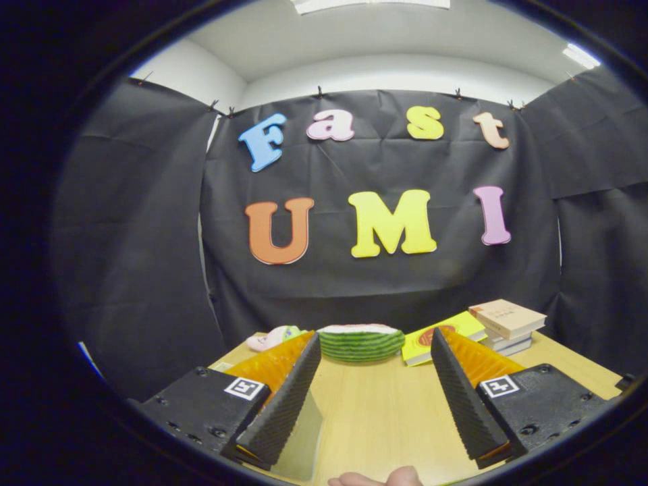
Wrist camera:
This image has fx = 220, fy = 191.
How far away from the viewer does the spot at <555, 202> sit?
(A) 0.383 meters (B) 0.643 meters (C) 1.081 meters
(B)
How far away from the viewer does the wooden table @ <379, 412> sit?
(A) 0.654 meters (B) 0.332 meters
(B)
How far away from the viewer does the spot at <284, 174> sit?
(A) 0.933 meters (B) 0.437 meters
(A)
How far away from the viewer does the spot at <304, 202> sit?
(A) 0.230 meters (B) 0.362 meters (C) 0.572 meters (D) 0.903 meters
(D)
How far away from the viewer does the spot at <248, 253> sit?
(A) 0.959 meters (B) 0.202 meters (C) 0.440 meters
(A)
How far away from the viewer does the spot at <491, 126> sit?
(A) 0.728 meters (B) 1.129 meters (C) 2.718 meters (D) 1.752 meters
(A)
